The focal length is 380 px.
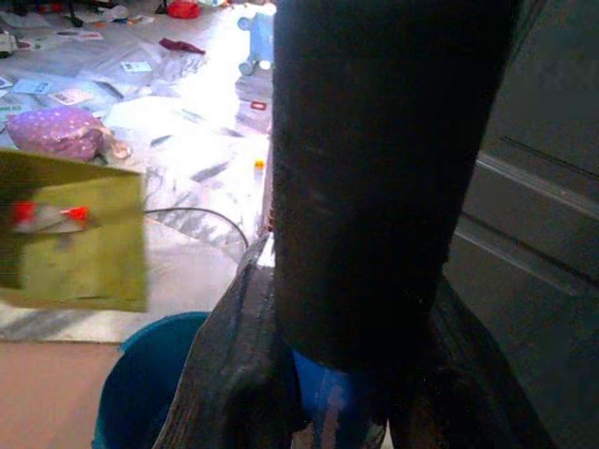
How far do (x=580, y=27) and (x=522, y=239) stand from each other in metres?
0.247

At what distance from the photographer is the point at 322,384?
0.063 meters

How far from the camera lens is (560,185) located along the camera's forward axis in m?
0.440

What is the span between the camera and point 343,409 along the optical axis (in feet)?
0.214

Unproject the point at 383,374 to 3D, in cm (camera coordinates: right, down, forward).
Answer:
(1.3, 2.5, 6.3)

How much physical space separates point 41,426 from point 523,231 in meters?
0.892

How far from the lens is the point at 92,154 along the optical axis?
1.190 metres

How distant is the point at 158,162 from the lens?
1.283 meters

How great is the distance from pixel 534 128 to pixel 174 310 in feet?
2.643

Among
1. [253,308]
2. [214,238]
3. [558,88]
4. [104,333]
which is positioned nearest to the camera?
[253,308]

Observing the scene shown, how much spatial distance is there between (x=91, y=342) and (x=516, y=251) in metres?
0.850

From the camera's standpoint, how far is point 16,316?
83.9cm

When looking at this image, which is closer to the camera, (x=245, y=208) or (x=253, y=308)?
(x=253, y=308)

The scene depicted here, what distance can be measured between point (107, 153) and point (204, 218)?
0.444 metres

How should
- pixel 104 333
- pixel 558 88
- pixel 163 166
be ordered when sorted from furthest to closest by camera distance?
pixel 163 166
pixel 104 333
pixel 558 88

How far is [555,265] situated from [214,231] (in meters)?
0.843

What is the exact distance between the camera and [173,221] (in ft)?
3.607

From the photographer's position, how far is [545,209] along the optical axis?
18.01 inches

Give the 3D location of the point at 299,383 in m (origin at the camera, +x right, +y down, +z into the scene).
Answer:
(0.000, 0.027, 0.064)

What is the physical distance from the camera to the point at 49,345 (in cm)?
81.3

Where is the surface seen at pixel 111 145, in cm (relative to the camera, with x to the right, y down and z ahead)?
(-65.2, -26.1, 128.7)

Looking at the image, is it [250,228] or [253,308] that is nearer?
[253,308]

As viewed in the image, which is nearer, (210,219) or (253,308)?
(253,308)
